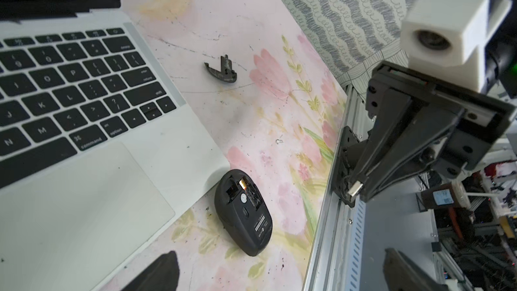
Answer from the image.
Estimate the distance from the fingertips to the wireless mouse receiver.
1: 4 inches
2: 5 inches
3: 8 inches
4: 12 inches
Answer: 1: 4 inches
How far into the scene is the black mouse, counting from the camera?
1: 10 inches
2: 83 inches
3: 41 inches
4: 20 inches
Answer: 1: 10 inches
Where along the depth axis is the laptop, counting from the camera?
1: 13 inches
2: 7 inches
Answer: 2: 7 inches
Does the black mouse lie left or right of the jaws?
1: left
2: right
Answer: 1: left
